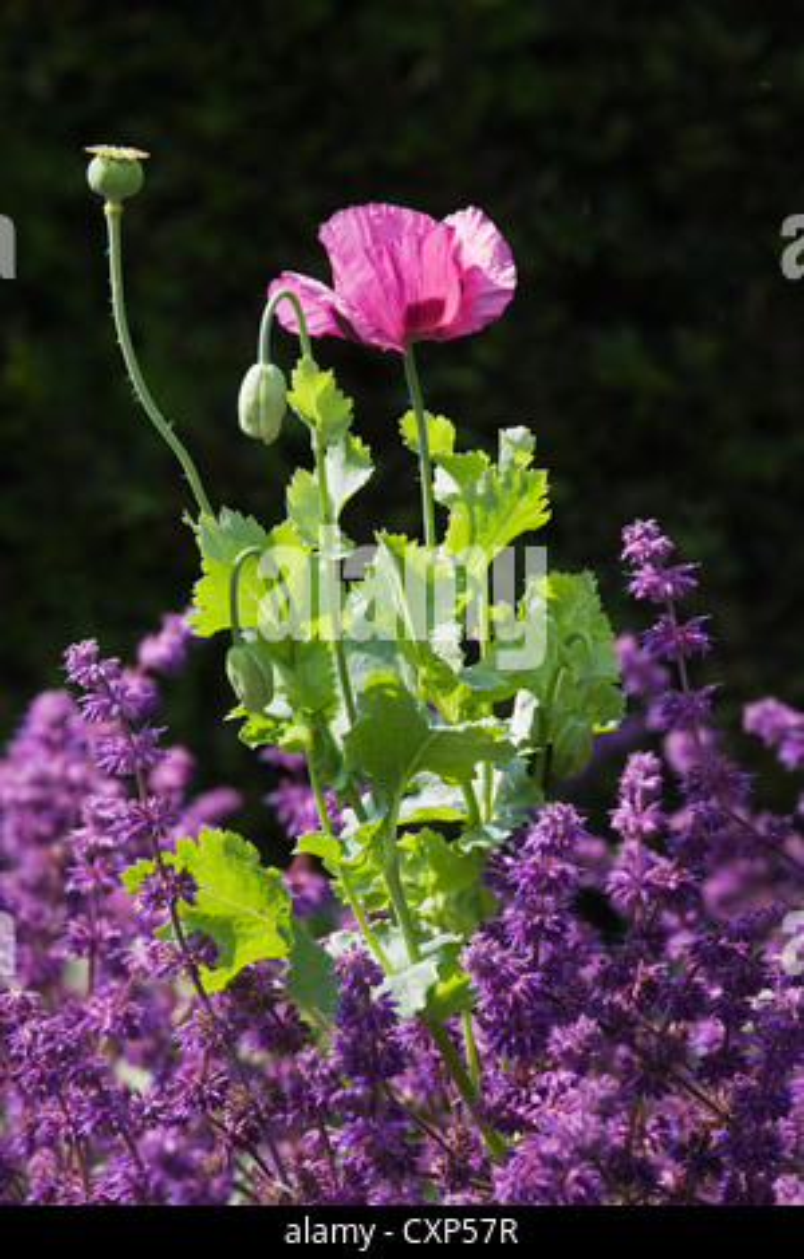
**Is the breadth of the green seed pod at pixel (263,403) smaller than 7.3 mm? True or false?**
false

**How wide is the green stalk at pixel (135,365) from the gripper's point of view? (Unit: mm)**
4 mm

**What is the maximum extent of the green seed pod at pixel (263,403)? (Unit: mm)**
31 mm

**So how far away from us is the green seed pod at pixel (263,403) in this picture? (Unit: mm)**
1082 mm

